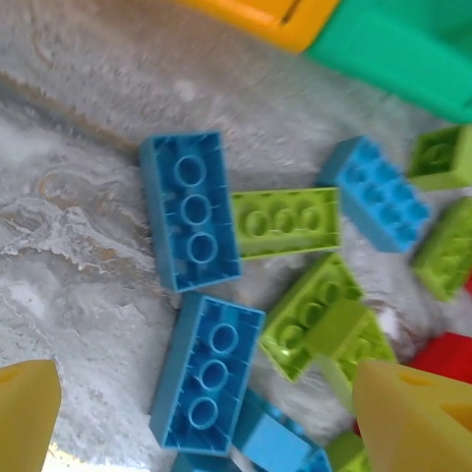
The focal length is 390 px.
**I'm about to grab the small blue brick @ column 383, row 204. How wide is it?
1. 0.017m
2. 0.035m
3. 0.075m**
2

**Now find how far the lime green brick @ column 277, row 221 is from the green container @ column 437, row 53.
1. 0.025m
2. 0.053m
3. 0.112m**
3

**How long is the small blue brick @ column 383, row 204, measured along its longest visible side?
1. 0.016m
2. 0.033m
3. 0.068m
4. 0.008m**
3

